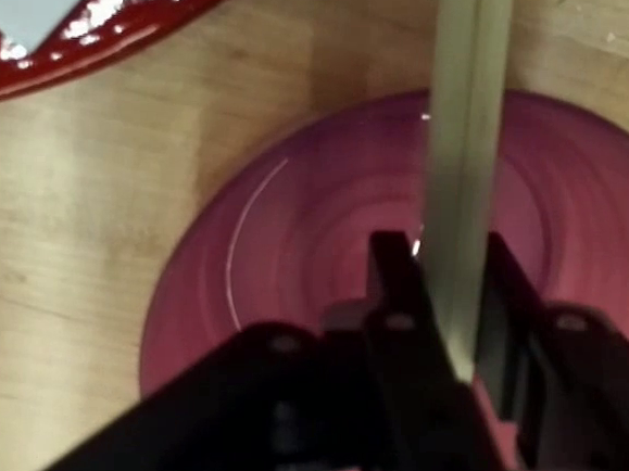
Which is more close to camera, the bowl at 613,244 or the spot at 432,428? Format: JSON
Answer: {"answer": "spot at 432,428"}
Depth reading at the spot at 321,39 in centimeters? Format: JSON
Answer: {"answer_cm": 18.0}
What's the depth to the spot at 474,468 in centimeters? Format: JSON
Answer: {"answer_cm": 8.9}
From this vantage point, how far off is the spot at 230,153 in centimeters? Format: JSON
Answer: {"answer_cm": 18.7}
